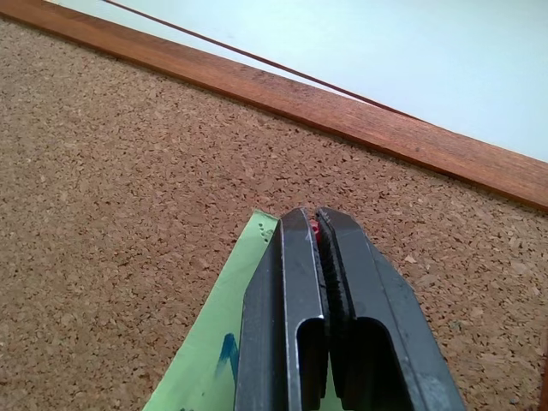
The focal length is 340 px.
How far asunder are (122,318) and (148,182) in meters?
0.047

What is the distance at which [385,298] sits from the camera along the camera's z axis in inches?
2.47

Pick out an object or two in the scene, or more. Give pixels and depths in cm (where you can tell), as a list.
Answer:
- red pushpin [316,227]
- green note [213,342]: 9.2 cm

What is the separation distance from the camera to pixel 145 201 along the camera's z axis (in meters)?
0.116

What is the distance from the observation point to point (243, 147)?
0.411 ft

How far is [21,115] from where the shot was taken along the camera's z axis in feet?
0.458

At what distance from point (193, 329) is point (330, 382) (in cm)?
4.0

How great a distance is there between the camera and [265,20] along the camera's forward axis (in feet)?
0.553

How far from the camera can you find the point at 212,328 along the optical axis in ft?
0.308

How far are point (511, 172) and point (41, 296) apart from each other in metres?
0.156

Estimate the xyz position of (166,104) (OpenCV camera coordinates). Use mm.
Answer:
(-42, -42, 138)

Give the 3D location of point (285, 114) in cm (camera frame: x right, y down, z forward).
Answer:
(0.6, -3.5, 13.1)

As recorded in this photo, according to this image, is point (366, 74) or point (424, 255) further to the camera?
point (366, 74)

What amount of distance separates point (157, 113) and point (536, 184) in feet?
0.457

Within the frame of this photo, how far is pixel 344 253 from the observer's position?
0.239 ft

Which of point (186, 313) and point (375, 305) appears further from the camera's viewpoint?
point (186, 313)

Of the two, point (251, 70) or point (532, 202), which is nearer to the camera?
point (532, 202)

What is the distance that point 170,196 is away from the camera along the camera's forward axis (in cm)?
11.6
